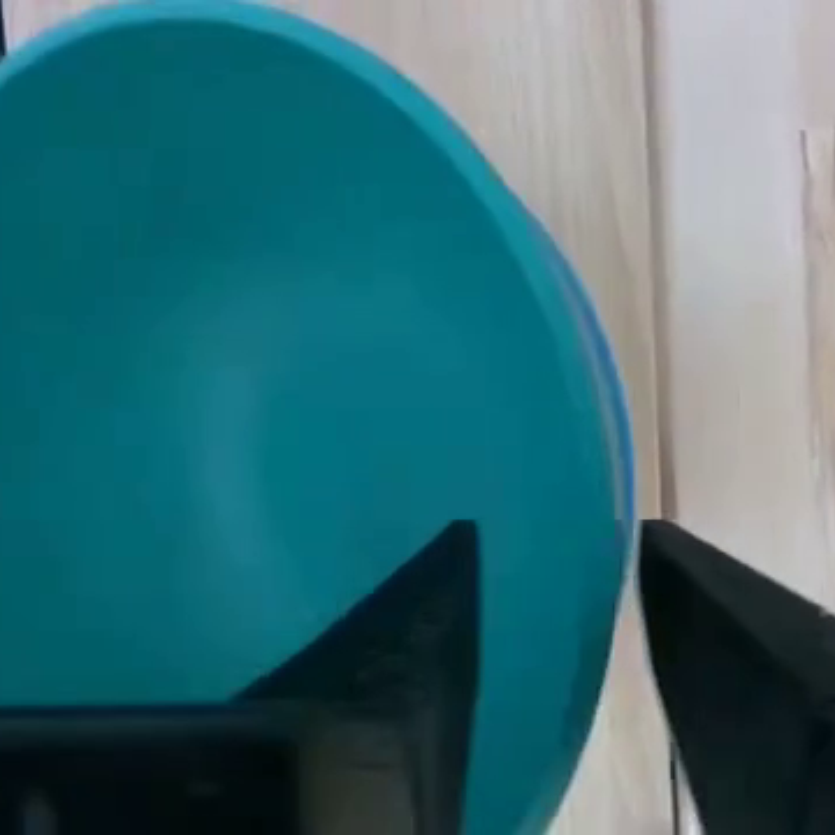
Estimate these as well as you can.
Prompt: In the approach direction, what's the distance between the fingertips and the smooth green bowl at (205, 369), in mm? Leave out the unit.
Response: 73

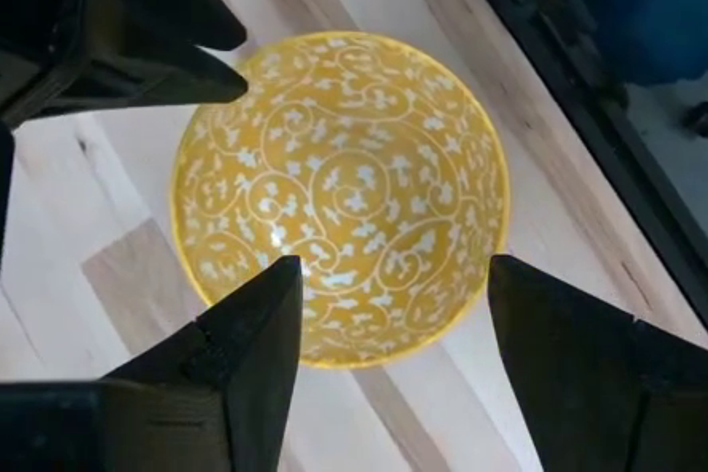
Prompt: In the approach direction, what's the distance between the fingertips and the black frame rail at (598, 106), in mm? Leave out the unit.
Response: 126

